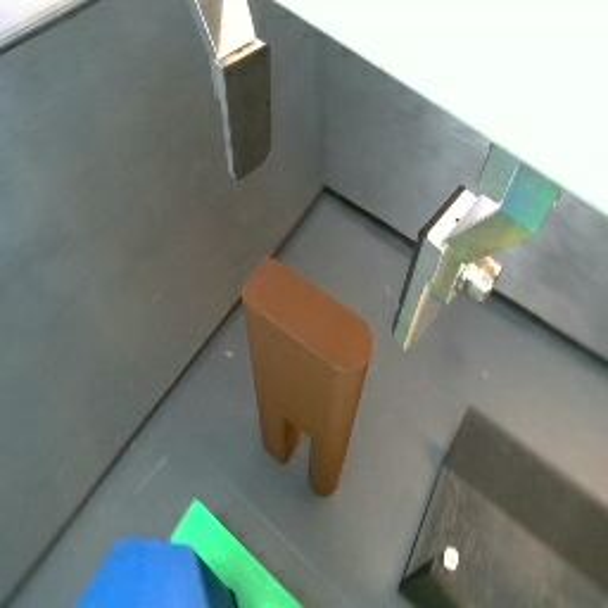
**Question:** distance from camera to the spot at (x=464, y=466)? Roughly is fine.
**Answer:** The depth is 279 millimeters.

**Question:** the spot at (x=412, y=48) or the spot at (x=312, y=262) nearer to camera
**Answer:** The spot at (x=412, y=48) is closer to the camera.

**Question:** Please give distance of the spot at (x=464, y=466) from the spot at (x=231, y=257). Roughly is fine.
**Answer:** My estimate is 235 millimeters.

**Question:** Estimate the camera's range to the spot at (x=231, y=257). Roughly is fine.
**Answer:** Approximately 348 millimeters.

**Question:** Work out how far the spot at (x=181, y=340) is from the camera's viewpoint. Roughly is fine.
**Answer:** The spot at (x=181, y=340) sits about 317 millimeters away.

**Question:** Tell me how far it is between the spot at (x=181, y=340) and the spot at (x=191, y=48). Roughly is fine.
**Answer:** It's about 193 millimeters.

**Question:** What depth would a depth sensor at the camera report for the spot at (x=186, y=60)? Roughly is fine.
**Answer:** Maybe 322 millimeters.

